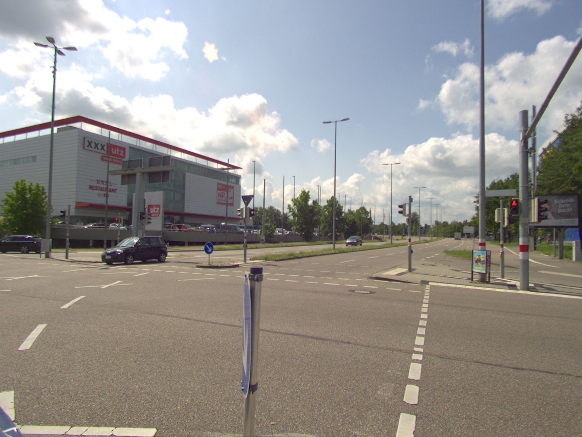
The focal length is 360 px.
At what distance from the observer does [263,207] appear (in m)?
55.6

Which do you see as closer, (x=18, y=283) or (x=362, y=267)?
(x=18, y=283)

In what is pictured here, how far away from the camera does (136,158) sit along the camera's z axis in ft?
81.6

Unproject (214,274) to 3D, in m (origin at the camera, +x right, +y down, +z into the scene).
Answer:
(-3.04, 2.18, 14.31)

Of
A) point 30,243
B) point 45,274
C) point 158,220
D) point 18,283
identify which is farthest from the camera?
point 158,220

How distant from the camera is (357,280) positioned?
13.4 m

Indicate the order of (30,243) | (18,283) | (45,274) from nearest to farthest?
(18,283) → (45,274) → (30,243)

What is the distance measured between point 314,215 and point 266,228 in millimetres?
16510

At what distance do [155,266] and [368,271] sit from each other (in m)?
10.5

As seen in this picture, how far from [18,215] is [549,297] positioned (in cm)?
4734

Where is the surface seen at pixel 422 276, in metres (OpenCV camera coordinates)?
(5.40, 2.32, 15.31)

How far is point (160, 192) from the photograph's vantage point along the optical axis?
3892 cm

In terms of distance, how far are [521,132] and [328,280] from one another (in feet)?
27.0

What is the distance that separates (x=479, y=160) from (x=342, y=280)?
7472 mm

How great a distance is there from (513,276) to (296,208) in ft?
181

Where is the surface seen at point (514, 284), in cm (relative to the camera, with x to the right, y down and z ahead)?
(849, 243, 1443)

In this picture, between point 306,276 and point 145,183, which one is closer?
point 306,276

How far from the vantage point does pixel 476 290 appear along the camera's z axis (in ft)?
39.6

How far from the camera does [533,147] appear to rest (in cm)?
1308

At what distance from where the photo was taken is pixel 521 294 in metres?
11.7

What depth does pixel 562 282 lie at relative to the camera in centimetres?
1611

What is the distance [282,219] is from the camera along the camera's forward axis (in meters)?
62.3

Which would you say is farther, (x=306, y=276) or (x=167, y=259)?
(x=167, y=259)
